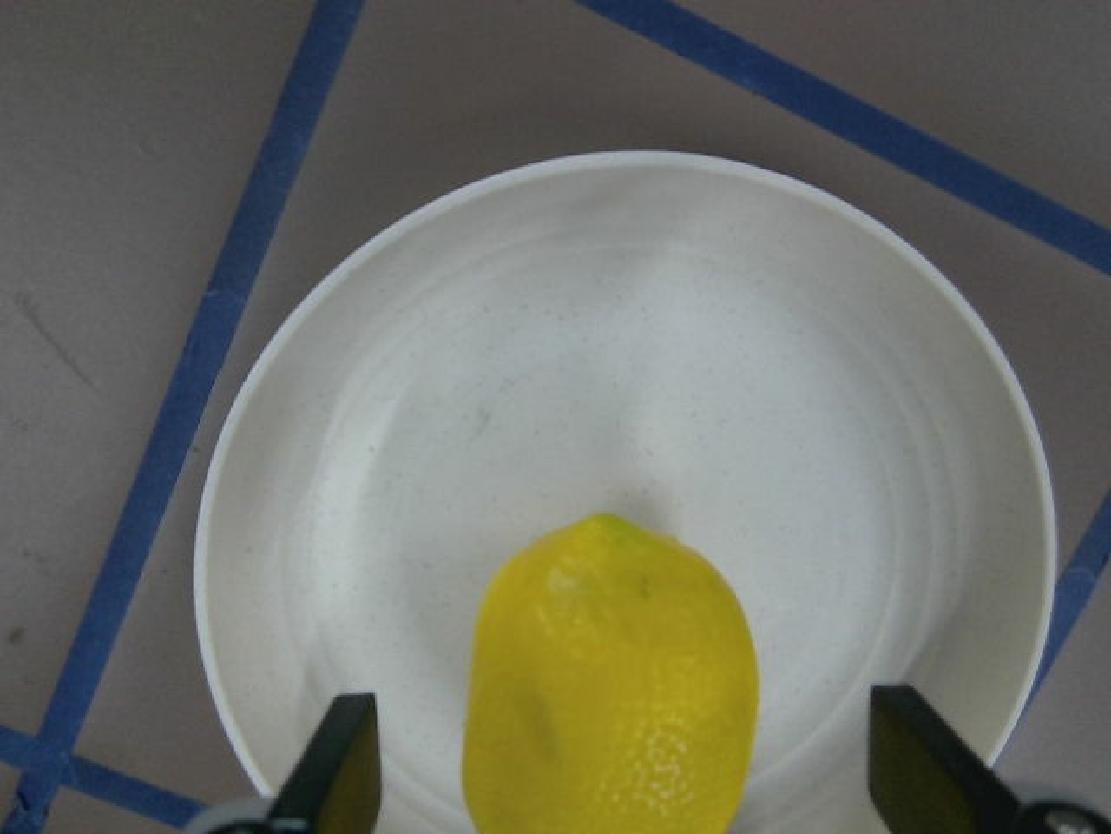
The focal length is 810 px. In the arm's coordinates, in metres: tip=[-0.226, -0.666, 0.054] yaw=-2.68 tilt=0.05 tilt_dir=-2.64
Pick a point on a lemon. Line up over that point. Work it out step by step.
Lemon: pixel (611, 695)
Where the gripper would land: (618, 707)
Gap right in the image ≈ -0.003 m
Gap up in the image ≈ 0.008 m
Image right, in the arm's axes = (cos(yaw), sin(yaw)) = (cos(-2.68), sin(-2.68)) = (-0.895, -0.445)
Image up, in the arm's axes = (-sin(yaw), cos(yaw)) = (0.445, -0.895)
Move = gap right × image right + gap up × image up = -0.003 × (-0.895, -0.445) + 0.008 × (0.445, -0.895) = (0.006, -0.006) m
New position = tip + move = (-0.226, -0.666) + (0.006, -0.006) = (-0.220, -0.672) m
Length of the move = √(0.006² + (-0.006)²) = 0.008 m
Lined up to begin with (within 0.02 m)? 0.008 < 0.02, so yes
